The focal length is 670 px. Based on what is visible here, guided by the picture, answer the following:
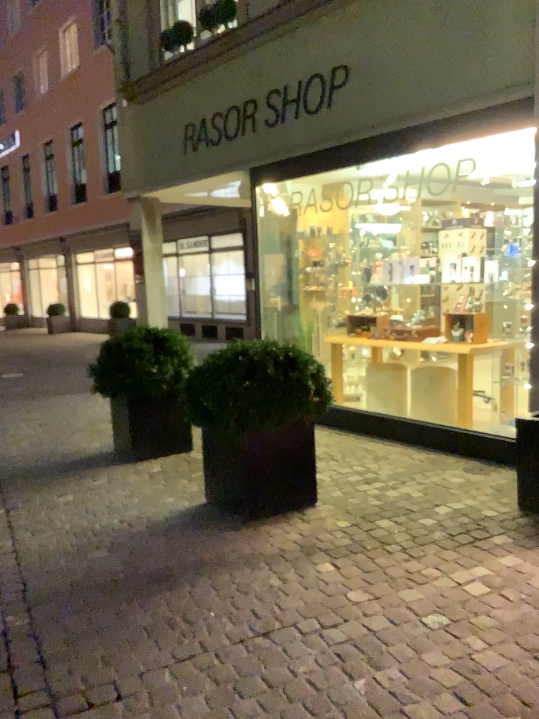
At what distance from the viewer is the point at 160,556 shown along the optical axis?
3237 mm

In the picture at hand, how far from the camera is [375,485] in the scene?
412cm

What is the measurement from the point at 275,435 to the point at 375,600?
1223 mm

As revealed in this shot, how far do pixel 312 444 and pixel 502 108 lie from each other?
2.61 m

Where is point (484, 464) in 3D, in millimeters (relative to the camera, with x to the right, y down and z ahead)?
(1429, 695, 4418)

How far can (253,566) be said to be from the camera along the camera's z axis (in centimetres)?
306

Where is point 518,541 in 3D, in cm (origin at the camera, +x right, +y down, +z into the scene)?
(118, 86, 314)

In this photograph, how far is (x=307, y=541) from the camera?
3.31 m

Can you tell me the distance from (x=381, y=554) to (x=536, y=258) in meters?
2.11

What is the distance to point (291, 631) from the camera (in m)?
2.46

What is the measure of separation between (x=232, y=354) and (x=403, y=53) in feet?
8.73

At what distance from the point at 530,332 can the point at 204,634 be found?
2764 millimetres

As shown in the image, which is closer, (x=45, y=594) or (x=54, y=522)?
(x=45, y=594)

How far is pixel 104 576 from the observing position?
306 cm

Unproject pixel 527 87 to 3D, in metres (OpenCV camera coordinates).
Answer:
(1.58, -1.67, 4.08)

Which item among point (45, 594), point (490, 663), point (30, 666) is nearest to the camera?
point (490, 663)

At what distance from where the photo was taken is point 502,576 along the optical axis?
2.80m

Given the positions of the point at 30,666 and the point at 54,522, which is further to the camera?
the point at 54,522

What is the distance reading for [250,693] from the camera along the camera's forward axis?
211 centimetres

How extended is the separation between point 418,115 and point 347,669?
378 centimetres

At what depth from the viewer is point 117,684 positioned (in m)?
2.21

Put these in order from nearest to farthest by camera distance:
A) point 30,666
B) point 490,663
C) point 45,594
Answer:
point 490,663
point 30,666
point 45,594
